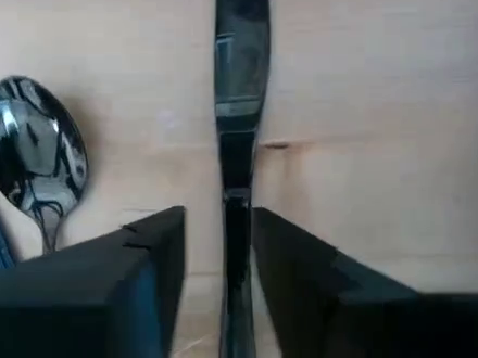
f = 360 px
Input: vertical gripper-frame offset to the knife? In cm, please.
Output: up: 3.4 cm
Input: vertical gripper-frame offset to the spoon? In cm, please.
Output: up: 1.2 cm
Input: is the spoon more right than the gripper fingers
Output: no
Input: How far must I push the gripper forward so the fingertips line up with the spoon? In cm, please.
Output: about 2.2 cm
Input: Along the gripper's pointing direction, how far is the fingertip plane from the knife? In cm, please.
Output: about 2.7 cm
